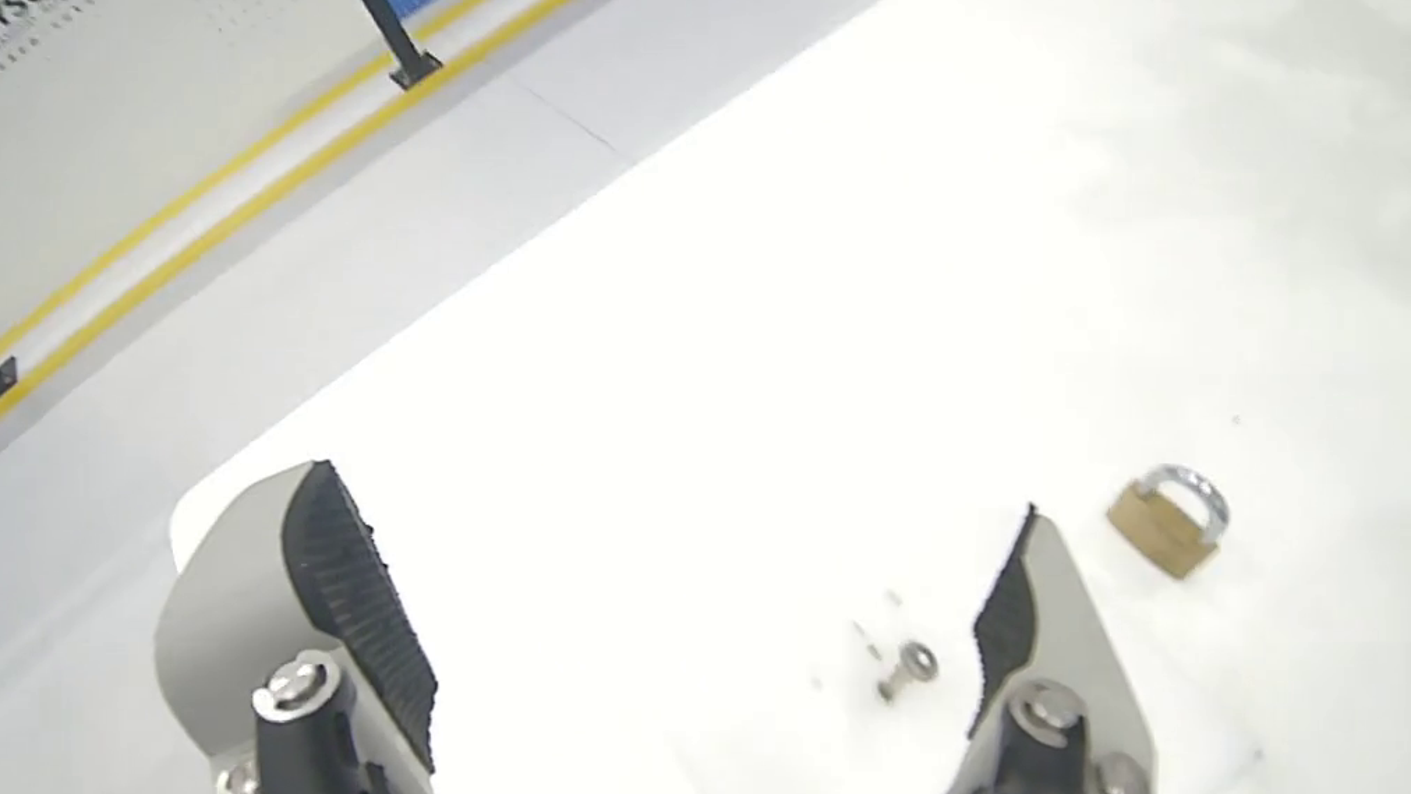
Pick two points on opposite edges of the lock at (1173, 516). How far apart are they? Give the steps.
Real size ≈ 4.3 cm
Opposite edges: (1136, 479), (1210, 553)
Size in pixels = √((1210 - 1136)² + (553 - 479)²) = 105 px
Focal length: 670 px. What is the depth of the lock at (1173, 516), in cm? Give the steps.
Distance = focal length × real size / size in pixels = 670 × 4.3 / 105 = 27.4 cm
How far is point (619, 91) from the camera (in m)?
1.590
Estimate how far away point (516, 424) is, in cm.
43.6
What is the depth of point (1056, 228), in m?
0.408
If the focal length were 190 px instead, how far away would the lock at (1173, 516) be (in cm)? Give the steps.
Distance = focal length × real size / size in pixels = 190 × 4.3 / 105 = 7.8 cm
